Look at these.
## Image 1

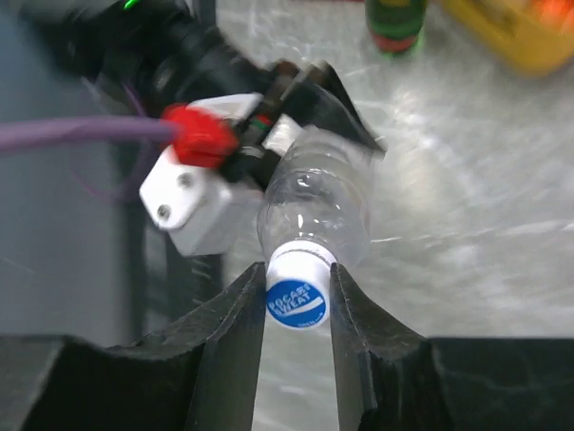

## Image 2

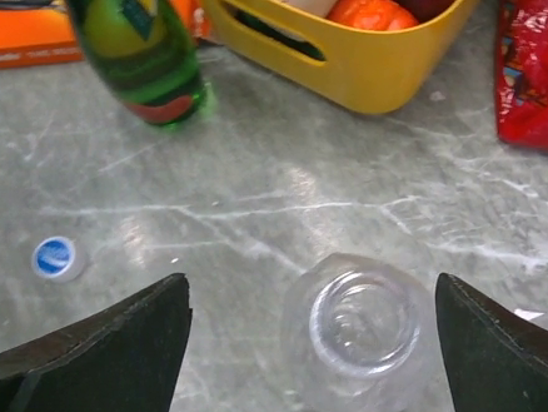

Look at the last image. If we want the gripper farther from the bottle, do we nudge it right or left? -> right
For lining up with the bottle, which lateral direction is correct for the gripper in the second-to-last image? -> right
